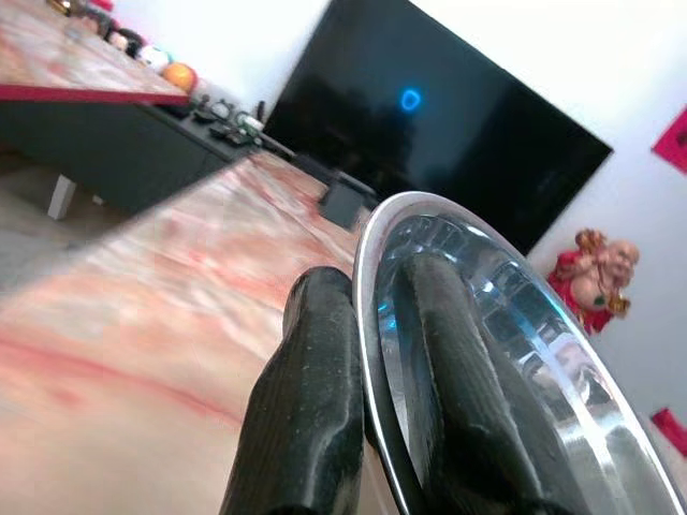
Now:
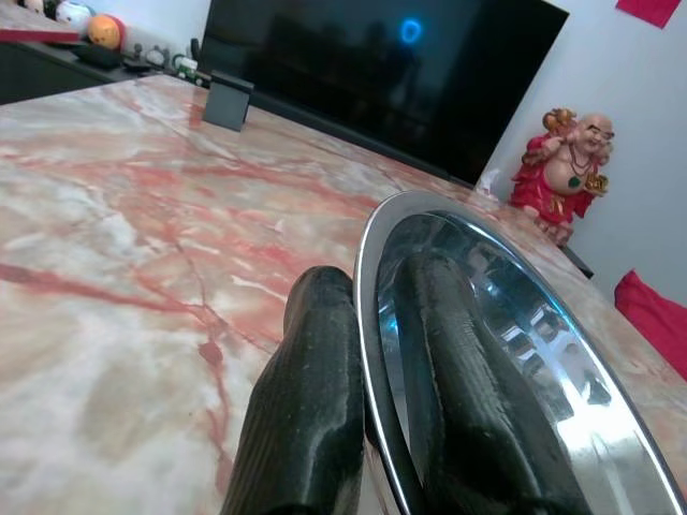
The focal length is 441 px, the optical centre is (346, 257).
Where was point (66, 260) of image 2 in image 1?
hidden
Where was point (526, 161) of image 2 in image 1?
[558, 274]
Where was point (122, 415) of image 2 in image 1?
out of view
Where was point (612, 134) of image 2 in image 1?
[637, 262]
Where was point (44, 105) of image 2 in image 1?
[224, 203]
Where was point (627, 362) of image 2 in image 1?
out of view
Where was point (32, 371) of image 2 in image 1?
out of view
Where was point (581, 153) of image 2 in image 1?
[607, 275]
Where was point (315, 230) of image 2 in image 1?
hidden
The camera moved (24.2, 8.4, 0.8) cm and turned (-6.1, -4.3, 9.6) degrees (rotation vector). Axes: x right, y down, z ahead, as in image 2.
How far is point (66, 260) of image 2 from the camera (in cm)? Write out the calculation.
Same point in image 1: hidden, so can't triangulate
Estimated depth ≈ 30.8 cm
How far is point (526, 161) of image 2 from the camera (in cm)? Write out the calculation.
Same point in image 1: (558, 274)
Lens distortion: small
With the camera's turn undone = (558, 274) rotated by (6.1, 4.3, -9.6) degrees = (598, 187)
Shift in x = 598 - 526 = 72 px
Pixels from centre = 598 - 346 = 252 px
Depth = (focal length * move right - pixels from centre * move ahead) / shift = (441 * 24.2 - 252 * 0.8) / 72 = (10672.2 - 201.6) / 72 = 10470.6 / 72 = 145.4 cm
